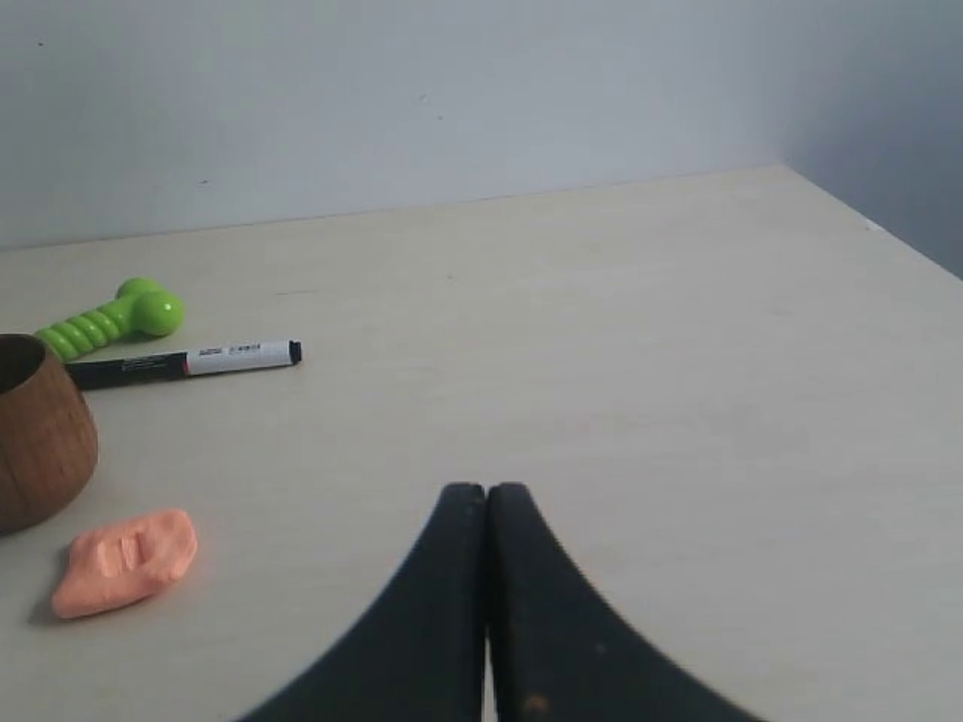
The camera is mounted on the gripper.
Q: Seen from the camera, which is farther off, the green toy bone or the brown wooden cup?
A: the green toy bone
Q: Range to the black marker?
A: approx. 46.6cm
